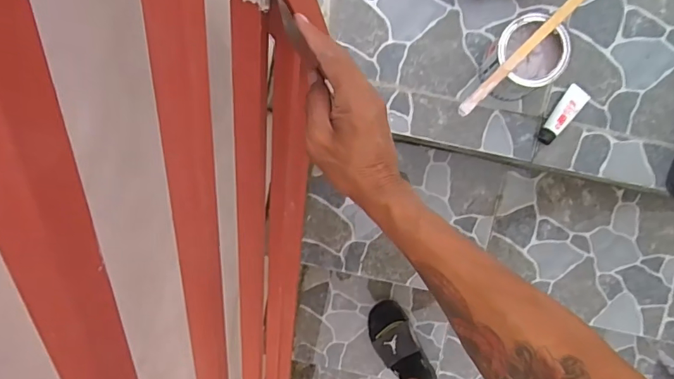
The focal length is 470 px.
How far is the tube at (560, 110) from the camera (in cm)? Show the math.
Endpoints: (582, 89), (539, 141)
Physical size: about 11.5 cm
Apparent size = sqrt((582 - 539)^2 + (141 - 89)^2) = 67 px
Depth = focal length * physical size / apparent size = 470 * 11.5 / 67 = 80.7 cm
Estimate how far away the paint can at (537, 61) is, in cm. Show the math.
Endpoints: (564, 25), (494, 98)
Physical size: about 15.8 cm
Apparent size = sqrt((564 - 494)^2 + (98 - 25)^2) = 101 px
Depth = focal length * physical size / apparent size = 470 * 15.8 / 101 = 73.5 cm
